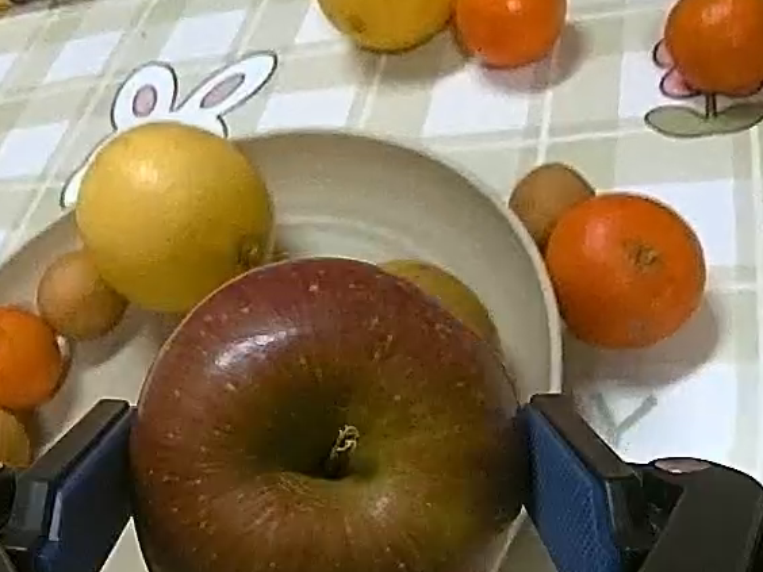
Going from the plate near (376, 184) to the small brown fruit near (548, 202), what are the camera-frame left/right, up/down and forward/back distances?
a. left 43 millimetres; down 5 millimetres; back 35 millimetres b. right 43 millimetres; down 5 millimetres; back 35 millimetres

b

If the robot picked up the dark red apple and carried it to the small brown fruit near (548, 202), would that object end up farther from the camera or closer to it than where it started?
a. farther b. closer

a

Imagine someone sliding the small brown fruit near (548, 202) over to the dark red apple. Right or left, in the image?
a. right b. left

b

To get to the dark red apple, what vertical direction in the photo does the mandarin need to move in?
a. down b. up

a

